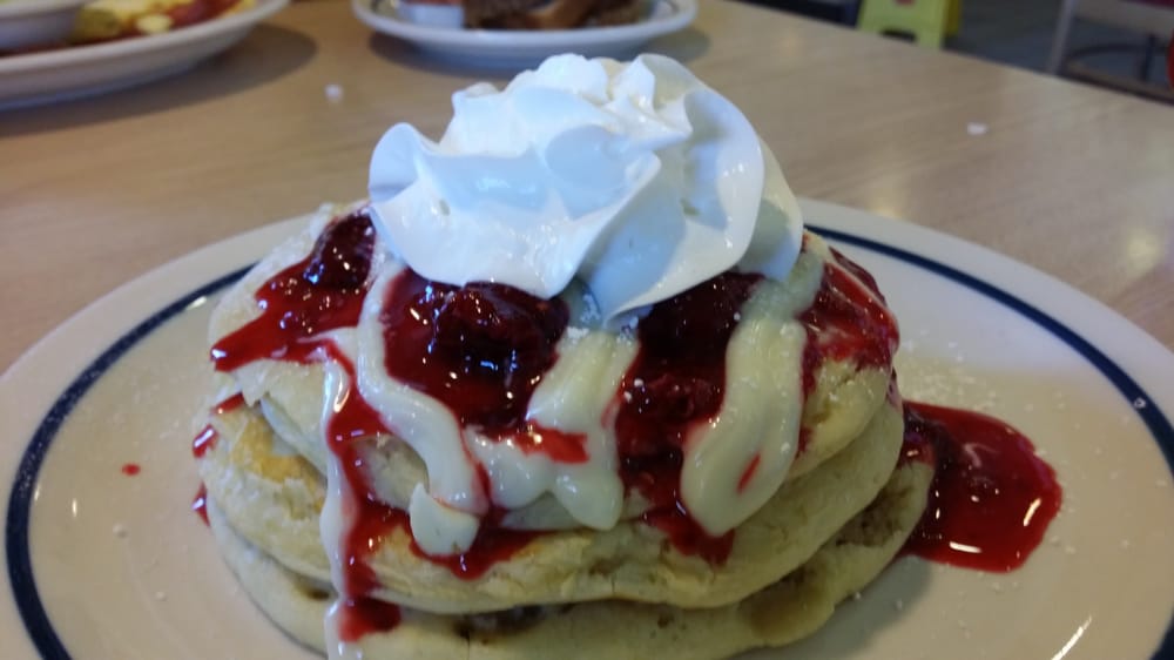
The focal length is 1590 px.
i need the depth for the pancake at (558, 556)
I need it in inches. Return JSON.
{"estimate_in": 10.7}
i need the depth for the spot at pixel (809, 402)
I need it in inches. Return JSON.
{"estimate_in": 11.3}
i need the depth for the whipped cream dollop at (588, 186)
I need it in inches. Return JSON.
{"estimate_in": 11.5}
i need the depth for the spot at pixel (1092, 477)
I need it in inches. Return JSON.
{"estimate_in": 12.5}
